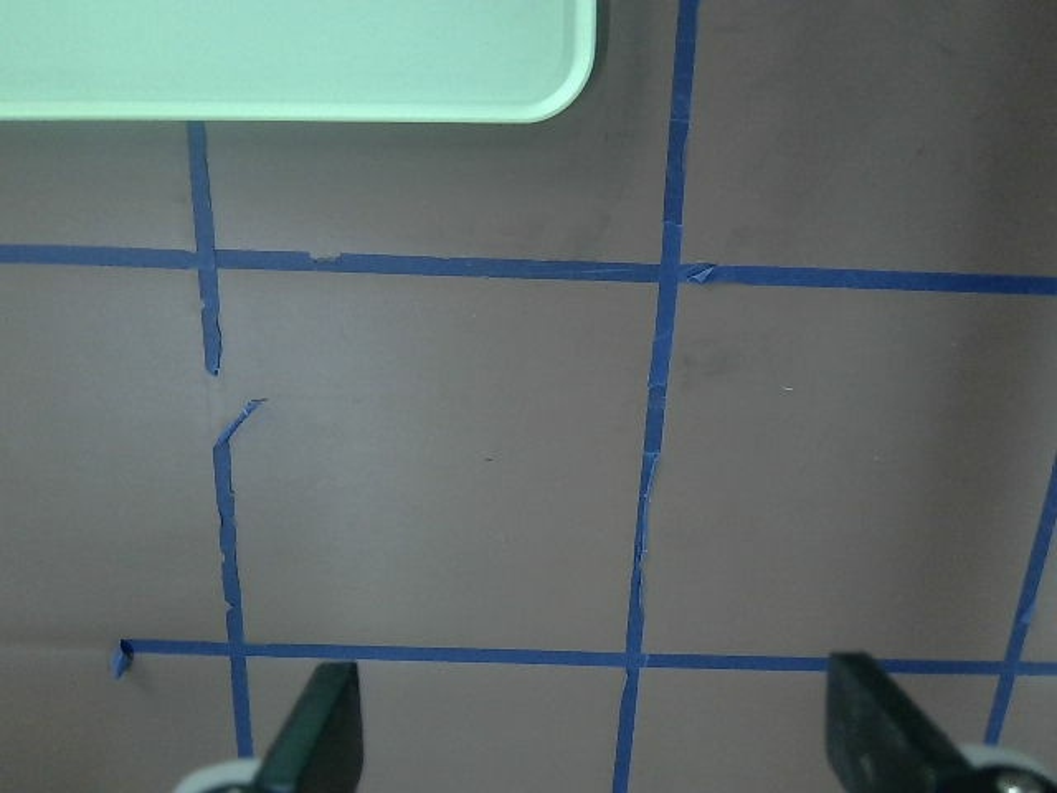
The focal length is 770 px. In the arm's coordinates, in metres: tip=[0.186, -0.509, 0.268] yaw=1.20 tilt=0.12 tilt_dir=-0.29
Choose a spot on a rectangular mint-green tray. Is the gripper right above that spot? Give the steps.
Rectangular mint-green tray: pixel (298, 60)
Going straight down, the gripper lands at: (552, 397)
Gap right in the picture ≈ -0.121 m
Gap up in the picture ≈ 0.172 m
Picture right, in the arm's axes = (cos(yaw), sin(yaw)) = (cos(1.20), sin(1.20)) = (0.362, 0.932)
Picture up, in the arm's axes = (-sin(yaw), cos(yaw)) = (-0.932, 0.362)
Move = gap right * picture right + gap up * picture up = -0.121 * (0.362, 0.932) + 0.172 * (-0.932, 0.362) = (-0.204, -0.051) m
Goal = tip + move = (0.186, -0.509) + (-0.204, -0.051) = (-0.018, -0.560) m
Distance to move = sqrt((-0.204)^2 + (-0.051)^2) = 0.210 m
Lined up (within 0.02 m)? 0.210 >= 0.02, so no
